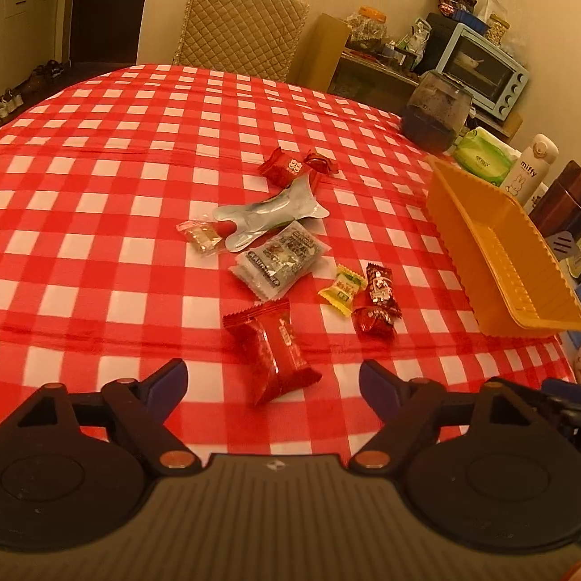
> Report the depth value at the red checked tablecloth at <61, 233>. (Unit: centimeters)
24.6 centimeters
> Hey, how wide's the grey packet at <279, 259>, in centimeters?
4.1 centimeters
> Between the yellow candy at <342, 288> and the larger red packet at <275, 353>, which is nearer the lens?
The larger red packet
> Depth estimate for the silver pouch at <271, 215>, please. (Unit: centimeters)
29.5 centimeters
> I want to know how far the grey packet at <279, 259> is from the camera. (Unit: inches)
10.4 inches
